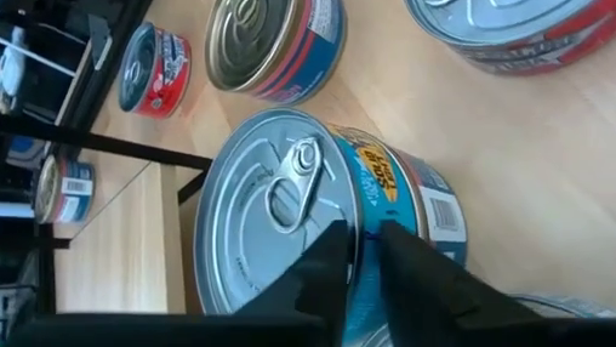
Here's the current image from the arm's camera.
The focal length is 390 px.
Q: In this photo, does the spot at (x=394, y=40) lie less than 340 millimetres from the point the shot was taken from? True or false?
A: true
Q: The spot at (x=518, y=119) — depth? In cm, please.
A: Roughly 14.4 centimetres from the viewpoint.
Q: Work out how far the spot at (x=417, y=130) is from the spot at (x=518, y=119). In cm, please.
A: It comes to 4.4 centimetres.
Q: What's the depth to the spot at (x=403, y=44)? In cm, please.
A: About 18.8 centimetres.
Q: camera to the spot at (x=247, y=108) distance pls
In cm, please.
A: Roughly 27.9 centimetres from the viewpoint.
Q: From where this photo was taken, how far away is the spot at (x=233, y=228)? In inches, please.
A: Roughly 5.9 inches.
